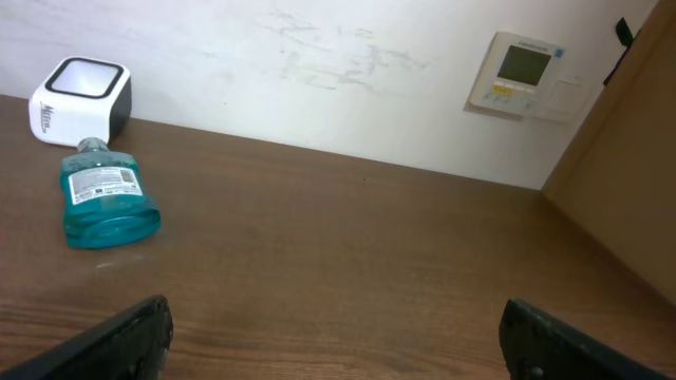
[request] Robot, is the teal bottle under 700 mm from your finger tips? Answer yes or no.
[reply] yes
